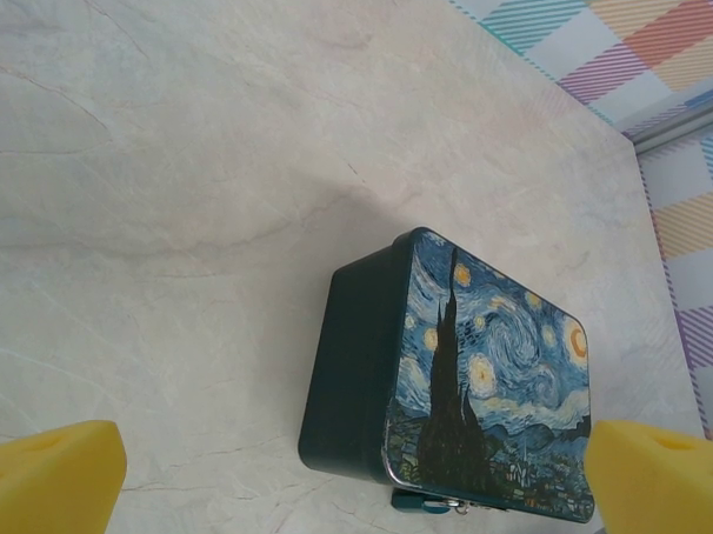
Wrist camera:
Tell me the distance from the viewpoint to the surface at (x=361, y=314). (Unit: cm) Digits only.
24.7
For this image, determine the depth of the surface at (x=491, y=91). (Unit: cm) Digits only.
50.4
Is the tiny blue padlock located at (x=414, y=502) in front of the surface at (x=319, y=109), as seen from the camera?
yes
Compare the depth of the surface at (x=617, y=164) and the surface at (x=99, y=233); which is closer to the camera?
surface at (x=99, y=233)
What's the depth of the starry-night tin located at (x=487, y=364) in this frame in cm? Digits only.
25.0
